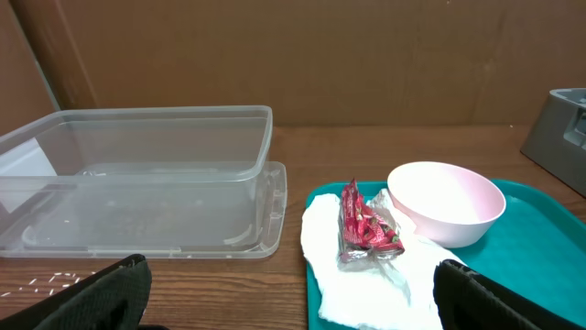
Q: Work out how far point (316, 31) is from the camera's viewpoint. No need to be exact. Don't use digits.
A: Fifty-three centimetres
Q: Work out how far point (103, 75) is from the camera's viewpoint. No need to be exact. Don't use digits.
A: Sixty centimetres
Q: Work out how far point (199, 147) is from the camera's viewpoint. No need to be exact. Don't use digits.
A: Forty-five centimetres
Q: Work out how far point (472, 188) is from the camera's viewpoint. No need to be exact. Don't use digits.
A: Thirty-five centimetres
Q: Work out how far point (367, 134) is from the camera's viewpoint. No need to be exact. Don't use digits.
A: Fifty-eight centimetres
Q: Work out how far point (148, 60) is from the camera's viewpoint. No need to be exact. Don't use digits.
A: Fifty-eight centimetres
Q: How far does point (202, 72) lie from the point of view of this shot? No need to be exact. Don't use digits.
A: Fifty-eight centimetres
